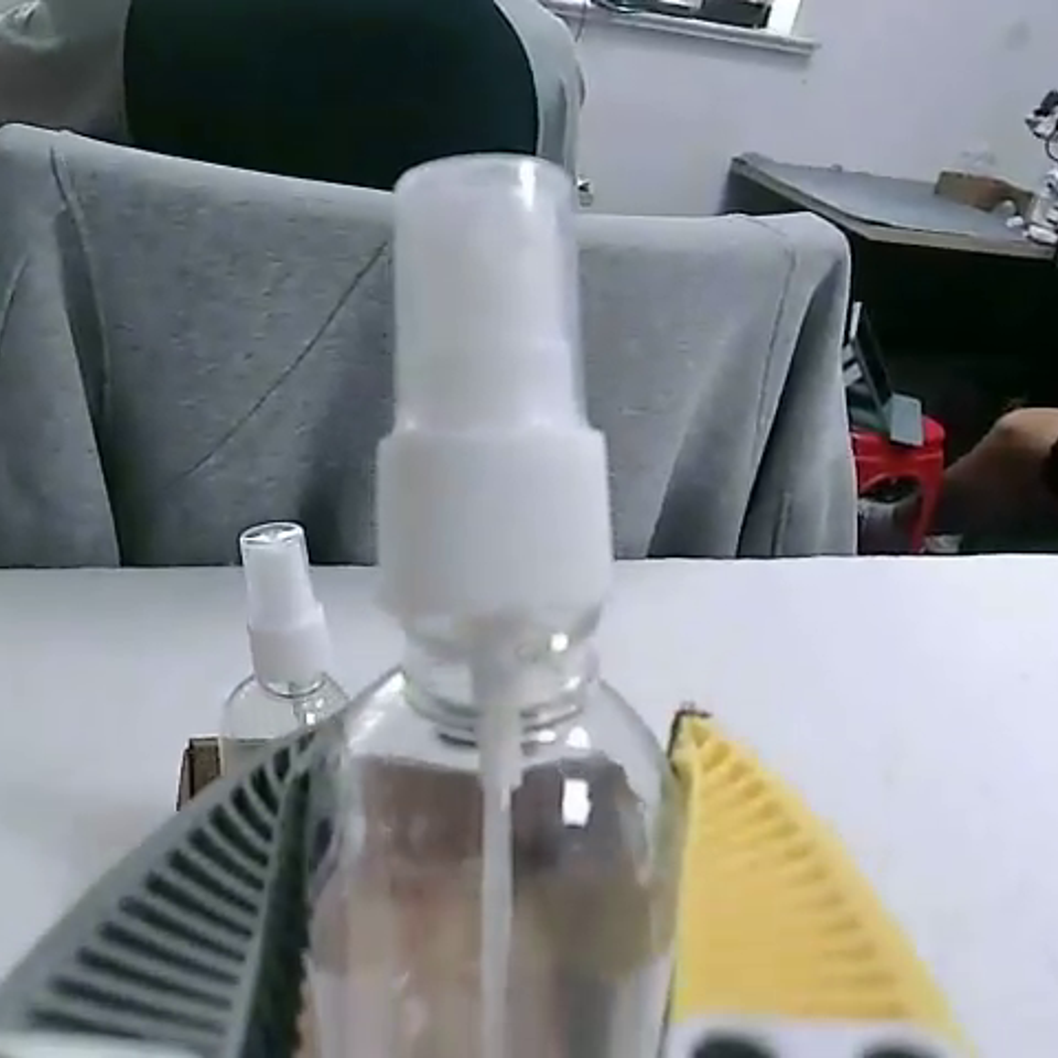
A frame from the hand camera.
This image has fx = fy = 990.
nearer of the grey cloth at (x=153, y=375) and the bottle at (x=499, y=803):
The bottle
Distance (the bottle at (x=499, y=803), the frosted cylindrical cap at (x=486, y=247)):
5.4 centimetres
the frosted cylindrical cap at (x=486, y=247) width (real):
1.8 centimetres
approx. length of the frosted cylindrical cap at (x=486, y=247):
2.6 centimetres
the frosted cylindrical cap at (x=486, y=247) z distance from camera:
9.5 centimetres
